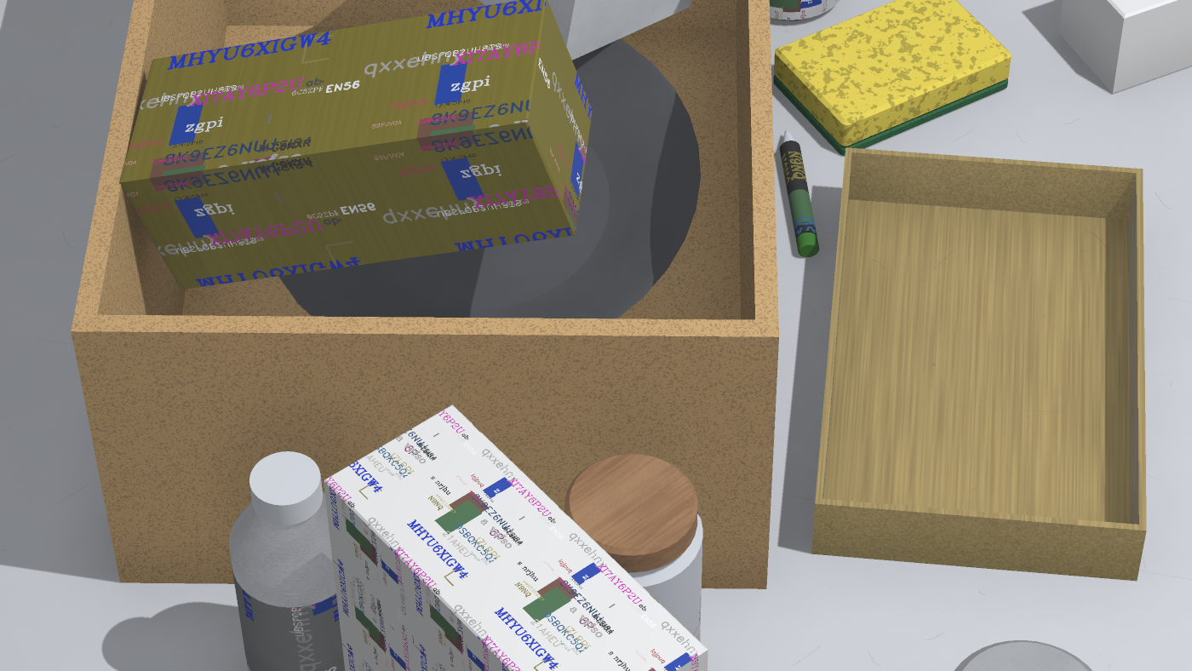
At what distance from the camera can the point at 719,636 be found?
4.579ft

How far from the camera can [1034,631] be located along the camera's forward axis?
1.396m

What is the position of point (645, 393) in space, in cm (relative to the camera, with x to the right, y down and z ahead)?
(2.1, 2.5, 131.8)

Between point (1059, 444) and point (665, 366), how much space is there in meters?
0.256

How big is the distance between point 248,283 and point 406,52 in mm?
233

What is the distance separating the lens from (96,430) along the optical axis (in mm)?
1343

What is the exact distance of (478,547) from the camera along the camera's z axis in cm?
116.8

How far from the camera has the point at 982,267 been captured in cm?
155.1

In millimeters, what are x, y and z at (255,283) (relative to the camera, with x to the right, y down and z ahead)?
(-173, -26, 1549)

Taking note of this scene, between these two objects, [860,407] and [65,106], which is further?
[65,106]

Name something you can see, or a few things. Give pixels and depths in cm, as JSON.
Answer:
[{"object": "box", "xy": [360, 145], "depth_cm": 132.7}, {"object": "bottle", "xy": [286, 570], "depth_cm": 129.8}]

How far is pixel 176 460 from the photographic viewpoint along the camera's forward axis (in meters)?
1.356

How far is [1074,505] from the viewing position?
1443 mm

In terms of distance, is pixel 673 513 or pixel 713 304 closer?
pixel 673 513

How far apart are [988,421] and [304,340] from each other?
0.365 m

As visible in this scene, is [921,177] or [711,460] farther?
[921,177]

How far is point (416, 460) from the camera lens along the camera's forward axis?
47.19 inches

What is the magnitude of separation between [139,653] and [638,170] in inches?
13.24
